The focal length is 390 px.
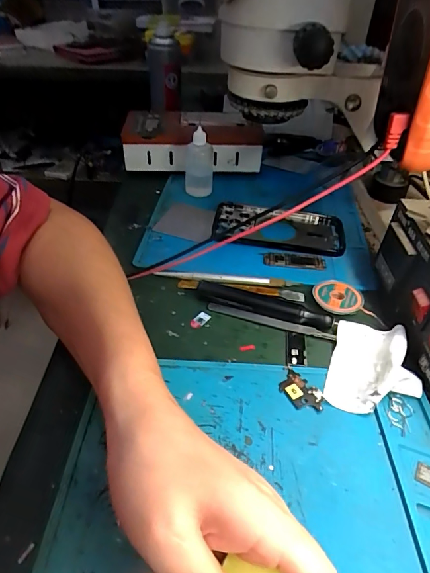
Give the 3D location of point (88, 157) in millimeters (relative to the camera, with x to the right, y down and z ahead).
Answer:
(-335, -340, 1037)

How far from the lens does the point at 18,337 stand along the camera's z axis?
4.278 feet

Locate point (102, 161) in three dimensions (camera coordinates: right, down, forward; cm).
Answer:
(-29.4, -32.5, 102.2)

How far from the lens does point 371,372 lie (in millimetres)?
303

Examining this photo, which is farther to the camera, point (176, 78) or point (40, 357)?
point (40, 357)

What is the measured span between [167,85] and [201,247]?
0.424m

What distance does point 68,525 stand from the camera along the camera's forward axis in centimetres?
22.1

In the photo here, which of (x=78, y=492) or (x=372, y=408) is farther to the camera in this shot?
(x=372, y=408)

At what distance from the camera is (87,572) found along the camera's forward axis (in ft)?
0.677

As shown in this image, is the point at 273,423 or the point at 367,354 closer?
the point at 273,423

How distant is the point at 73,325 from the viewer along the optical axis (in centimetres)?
27.6

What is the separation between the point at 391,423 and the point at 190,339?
0.543 feet

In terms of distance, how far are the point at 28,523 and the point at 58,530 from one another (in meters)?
0.020

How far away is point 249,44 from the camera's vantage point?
0.349 metres

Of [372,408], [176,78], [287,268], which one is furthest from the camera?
[176,78]

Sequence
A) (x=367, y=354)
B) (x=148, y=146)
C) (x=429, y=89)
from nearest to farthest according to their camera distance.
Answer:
(x=429, y=89), (x=367, y=354), (x=148, y=146)

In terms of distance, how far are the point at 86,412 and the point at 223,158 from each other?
1.275ft

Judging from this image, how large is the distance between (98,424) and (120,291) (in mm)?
92

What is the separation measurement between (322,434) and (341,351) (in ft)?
0.258

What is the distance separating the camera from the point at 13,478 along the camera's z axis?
0.785 feet

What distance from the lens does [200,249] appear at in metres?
0.357

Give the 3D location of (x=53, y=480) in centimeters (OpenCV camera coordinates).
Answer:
(-9.9, 11.9, 24.1)

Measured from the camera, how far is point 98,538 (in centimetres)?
21.7
